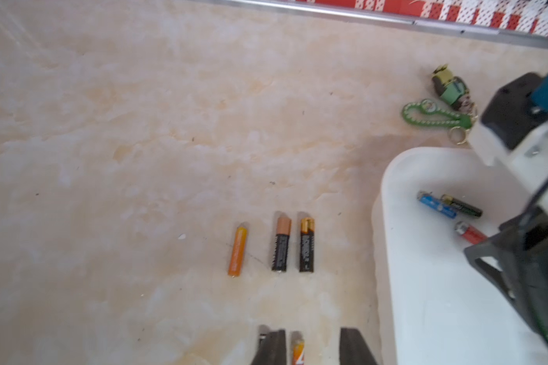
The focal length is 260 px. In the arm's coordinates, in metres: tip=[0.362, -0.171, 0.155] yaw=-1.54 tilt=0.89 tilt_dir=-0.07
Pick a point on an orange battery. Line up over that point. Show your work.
Orange battery: pixel (238, 250)
Spot straight below the gripper: (289, 329)
Offset right in the image: about -0.049 m
Offset up in the image: about 0.063 m
Image right, in the arm's axes = (cos(yaw), sin(yaw)) = (cos(-1.54), sin(-1.54)) = (0.031, -1.000)
Image up, in the arm's axes = (-sin(yaw), cos(yaw)) = (1.000, 0.031)
Move = offset right * image right + offset up * image up = -0.049 * (0.031, -1.000) + 0.063 * (1.000, 0.031) = (0.061, 0.051) m
Goal = tip + move = (0.362, -0.171) + (0.061, 0.051) = (0.423, -0.120) m
Distance to move = sqrt(0.061^2 + 0.051^2) = 0.080 m
Already lined up (within 0.02 m)? 0.080 >= 0.02, so no
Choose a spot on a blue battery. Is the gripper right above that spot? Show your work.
Blue battery: pixel (425, 196)
Spot straight below the gripper: (289, 329)
Offset right in the image: about 0.144 m
Offset up in the image: about 0.123 m
Image right, in the arm's axes = (cos(yaw), sin(yaw)) = (cos(-1.54), sin(-1.54)) = (0.031, -1.000)
Image up, in the arm's axes = (-sin(yaw), cos(yaw)) = (1.000, 0.031)
Move = offset right * image right + offset up * image up = 0.144 * (0.031, -1.000) + 0.123 * (1.000, 0.031) = (0.127, -0.140) m
Goal = tip + move = (0.362, -0.171) + (0.127, -0.140) = (0.489, -0.311) m
Distance to move = sqrt(0.127^2 + (-0.140)^2) = 0.189 m
Lined up (within 0.02 m)? 0.189 >= 0.02, so no
